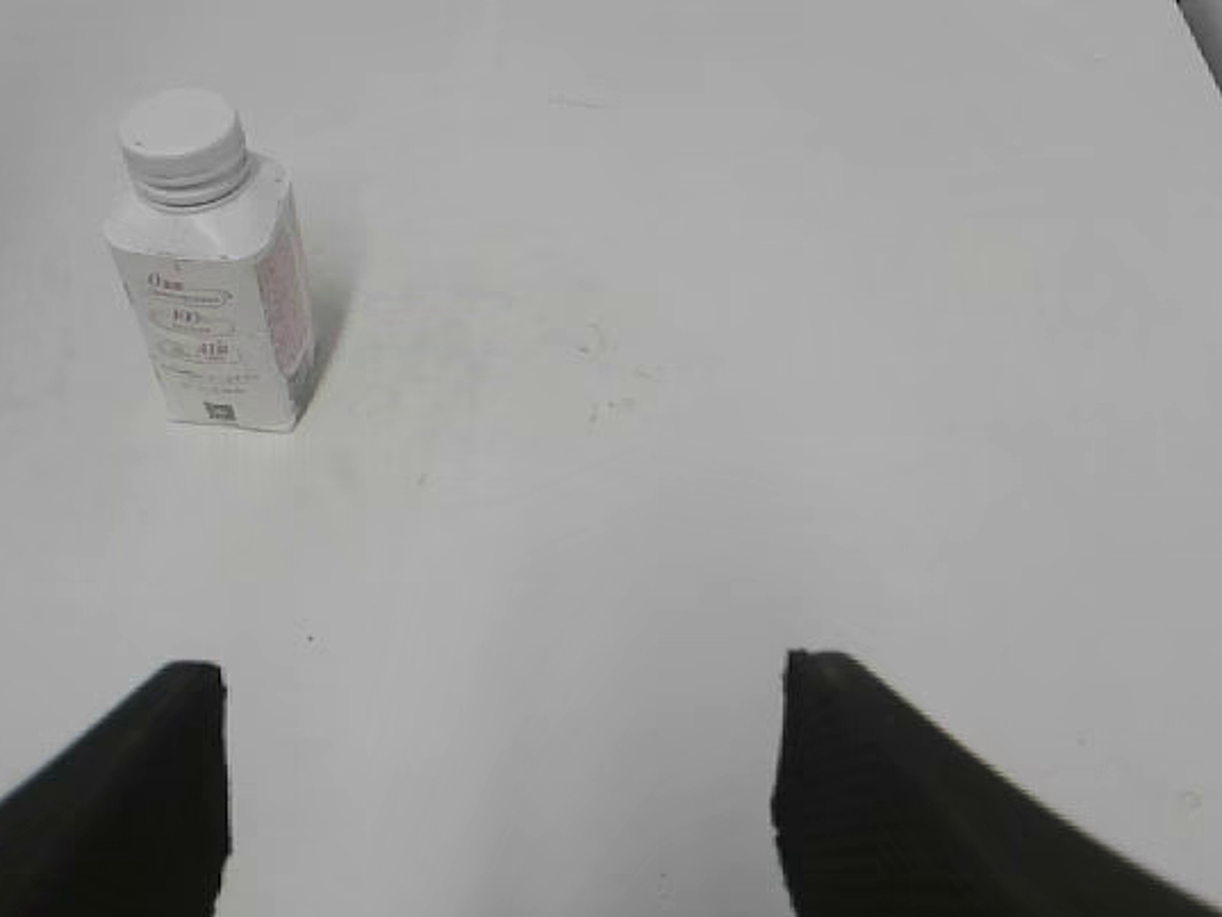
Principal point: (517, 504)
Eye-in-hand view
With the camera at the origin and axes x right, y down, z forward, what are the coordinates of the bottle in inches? (-4.1, -3.5, 14.6)
